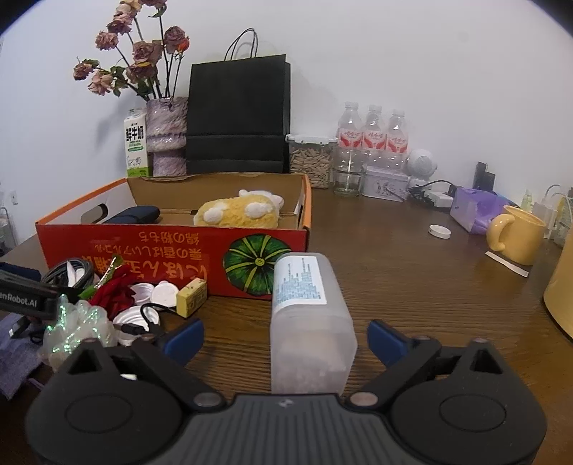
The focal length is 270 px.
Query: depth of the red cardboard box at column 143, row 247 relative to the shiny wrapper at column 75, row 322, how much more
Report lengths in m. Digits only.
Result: 0.090
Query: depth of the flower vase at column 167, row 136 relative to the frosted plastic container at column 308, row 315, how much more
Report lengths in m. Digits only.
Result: 0.469
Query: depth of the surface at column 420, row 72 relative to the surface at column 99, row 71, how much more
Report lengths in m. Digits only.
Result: 0.102
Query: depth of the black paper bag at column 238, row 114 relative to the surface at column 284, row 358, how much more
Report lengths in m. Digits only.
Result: 0.431
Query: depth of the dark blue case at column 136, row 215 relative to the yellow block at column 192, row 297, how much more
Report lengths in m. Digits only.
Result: 0.145
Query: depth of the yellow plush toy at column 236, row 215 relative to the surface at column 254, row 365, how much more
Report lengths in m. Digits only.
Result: 0.134
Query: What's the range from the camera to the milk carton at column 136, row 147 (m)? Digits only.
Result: 0.641
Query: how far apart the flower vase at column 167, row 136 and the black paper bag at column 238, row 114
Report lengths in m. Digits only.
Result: 0.204
